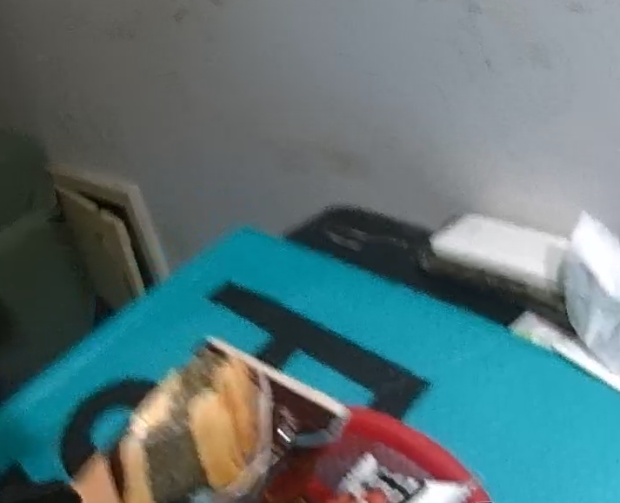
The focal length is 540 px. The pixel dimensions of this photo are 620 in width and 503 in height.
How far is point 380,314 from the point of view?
0.348 metres

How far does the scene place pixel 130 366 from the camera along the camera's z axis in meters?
0.340

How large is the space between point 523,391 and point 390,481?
150 mm

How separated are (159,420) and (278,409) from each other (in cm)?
4.4

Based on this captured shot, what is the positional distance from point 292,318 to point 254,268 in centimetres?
7.2

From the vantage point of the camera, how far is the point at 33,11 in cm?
78.8

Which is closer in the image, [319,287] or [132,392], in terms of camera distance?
[132,392]

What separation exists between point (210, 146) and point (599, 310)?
483mm

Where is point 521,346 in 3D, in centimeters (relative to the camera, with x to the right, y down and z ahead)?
(12.9, 5.4, 30.5)

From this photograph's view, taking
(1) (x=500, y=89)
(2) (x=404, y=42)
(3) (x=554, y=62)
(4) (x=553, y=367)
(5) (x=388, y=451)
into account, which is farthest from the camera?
(2) (x=404, y=42)

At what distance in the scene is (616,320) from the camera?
0.266 metres

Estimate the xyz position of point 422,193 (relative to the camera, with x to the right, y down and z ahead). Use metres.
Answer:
(0.093, -0.051, 0.447)

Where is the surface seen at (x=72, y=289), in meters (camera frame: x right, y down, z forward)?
(-0.510, 0.063, 1.075)

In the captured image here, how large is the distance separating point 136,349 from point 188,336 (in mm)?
38

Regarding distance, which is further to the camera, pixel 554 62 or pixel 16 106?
pixel 16 106

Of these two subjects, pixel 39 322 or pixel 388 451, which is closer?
pixel 388 451

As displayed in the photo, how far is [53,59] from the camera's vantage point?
81.9 cm

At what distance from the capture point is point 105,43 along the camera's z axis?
2.226 feet

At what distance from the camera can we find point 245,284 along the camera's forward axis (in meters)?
0.394

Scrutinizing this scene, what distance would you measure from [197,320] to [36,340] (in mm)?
819

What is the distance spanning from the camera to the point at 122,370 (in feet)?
1.110

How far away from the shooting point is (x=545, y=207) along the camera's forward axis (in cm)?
36.7

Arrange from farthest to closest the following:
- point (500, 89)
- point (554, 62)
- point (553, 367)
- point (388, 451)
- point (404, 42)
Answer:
1. point (404, 42)
2. point (500, 89)
3. point (554, 62)
4. point (553, 367)
5. point (388, 451)
